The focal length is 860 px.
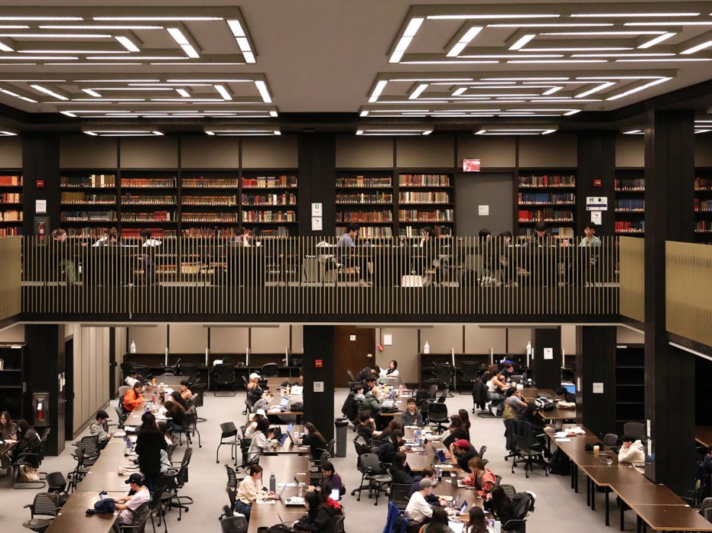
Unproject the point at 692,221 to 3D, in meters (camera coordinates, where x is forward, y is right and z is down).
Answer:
(13.24, 5.10, -0.69)

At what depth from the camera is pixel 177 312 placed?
14555 mm

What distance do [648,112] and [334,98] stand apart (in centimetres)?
484

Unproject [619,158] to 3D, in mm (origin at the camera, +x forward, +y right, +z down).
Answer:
(18708, 5661, -2334)

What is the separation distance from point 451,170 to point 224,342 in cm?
785

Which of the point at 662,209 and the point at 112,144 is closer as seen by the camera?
the point at 662,209

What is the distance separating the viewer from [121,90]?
1179 cm

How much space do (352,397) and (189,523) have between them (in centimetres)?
569

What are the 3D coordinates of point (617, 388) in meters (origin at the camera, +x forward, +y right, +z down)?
(17.51, 5.25, 2.45)

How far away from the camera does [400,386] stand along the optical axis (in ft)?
64.9

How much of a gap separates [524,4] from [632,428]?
1007 cm

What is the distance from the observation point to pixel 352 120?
15.3 meters

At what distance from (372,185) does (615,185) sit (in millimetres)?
4993

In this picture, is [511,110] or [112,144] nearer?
[511,110]

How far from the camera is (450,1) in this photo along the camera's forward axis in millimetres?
7205

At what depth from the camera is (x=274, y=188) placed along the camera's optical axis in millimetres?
18518

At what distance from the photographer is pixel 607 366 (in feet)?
55.7

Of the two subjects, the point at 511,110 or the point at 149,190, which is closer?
the point at 511,110

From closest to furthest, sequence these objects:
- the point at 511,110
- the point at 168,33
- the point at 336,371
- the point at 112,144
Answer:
the point at 168,33 → the point at 511,110 → the point at 112,144 → the point at 336,371

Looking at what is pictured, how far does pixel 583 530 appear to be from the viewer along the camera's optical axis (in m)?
12.7

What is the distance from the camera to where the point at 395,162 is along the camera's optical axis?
1848 centimetres

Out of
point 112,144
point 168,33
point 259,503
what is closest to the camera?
point 168,33

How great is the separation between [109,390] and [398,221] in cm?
857
